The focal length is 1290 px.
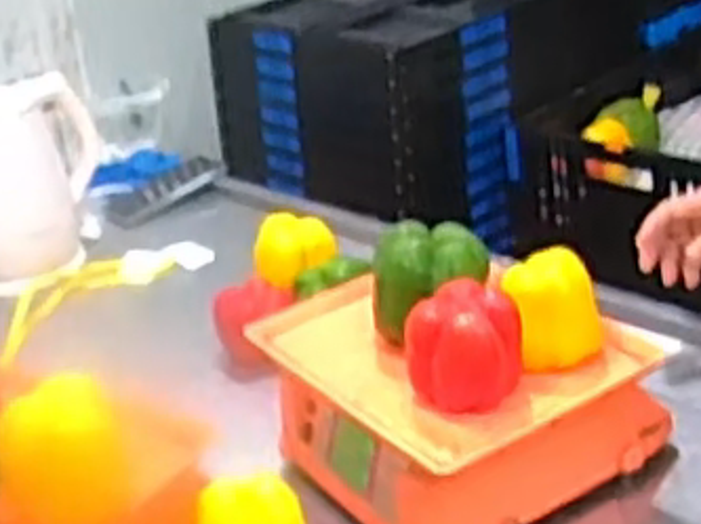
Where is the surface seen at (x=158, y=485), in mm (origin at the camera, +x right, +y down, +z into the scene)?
(-138, 161, 951)

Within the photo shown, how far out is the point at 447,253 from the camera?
3.423 feet

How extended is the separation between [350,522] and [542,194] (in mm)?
798

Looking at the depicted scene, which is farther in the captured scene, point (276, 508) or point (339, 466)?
point (339, 466)

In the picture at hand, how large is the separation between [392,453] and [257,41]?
89.5 centimetres

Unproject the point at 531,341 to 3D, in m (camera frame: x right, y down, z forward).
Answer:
(0.141, 0.062, 1.001)

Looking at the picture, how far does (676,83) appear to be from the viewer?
1.975m

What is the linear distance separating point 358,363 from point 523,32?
2.675 feet

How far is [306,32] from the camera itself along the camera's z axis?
178.8cm

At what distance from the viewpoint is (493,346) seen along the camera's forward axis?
0.946m

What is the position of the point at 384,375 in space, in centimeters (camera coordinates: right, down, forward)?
(2.8, 9.2, 105.1)

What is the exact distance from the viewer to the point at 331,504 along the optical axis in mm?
1088

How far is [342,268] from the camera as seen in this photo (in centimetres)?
129.3

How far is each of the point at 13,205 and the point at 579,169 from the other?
746 mm

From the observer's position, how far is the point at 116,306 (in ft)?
4.798

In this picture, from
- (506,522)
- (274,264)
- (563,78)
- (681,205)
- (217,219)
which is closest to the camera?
(506,522)

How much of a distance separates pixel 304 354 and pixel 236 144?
0.810 metres

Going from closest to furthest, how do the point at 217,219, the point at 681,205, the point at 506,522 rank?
the point at 506,522
the point at 681,205
the point at 217,219

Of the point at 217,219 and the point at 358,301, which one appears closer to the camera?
the point at 358,301

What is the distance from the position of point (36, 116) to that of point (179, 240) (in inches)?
9.22

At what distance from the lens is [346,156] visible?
5.984 ft

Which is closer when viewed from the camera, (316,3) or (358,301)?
(358,301)

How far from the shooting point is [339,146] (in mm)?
1827
